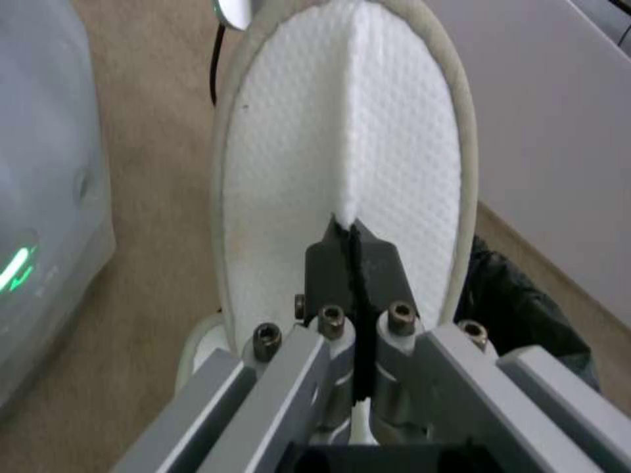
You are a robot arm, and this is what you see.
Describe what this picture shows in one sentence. A gripper with black fingertips and grey metal links is pinching a white quilted slipper above a brownish floor, with a black plastic bag on the right and a pale casing with a lit green light on the left.
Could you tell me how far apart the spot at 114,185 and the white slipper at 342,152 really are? The distance is about 532 millimetres.
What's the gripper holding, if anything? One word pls Slipper
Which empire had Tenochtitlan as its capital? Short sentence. Tenochtitlan was the capital of the Aztec Empire.
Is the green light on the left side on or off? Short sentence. The green light is on.
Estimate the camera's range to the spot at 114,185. It's 530 millimetres away.
